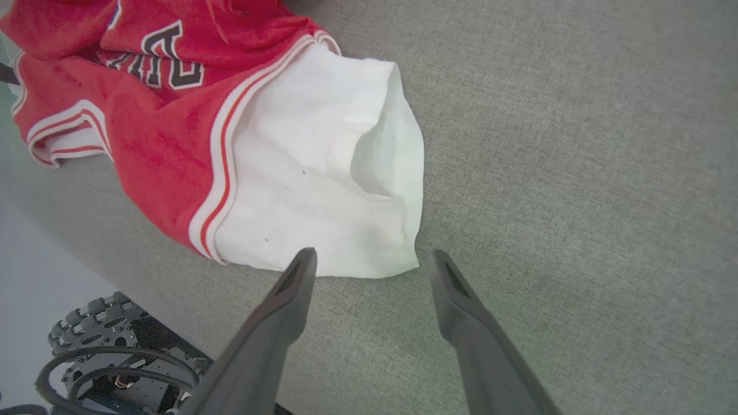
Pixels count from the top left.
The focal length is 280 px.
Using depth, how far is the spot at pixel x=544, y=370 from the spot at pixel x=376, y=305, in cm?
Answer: Roughly 9.1 centimeters
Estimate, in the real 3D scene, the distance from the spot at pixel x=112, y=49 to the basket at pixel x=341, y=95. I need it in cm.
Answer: No basket in view
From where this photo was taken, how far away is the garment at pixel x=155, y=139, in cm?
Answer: Roughly 16.9 centimeters
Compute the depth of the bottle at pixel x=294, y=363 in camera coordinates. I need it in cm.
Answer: Not in frame
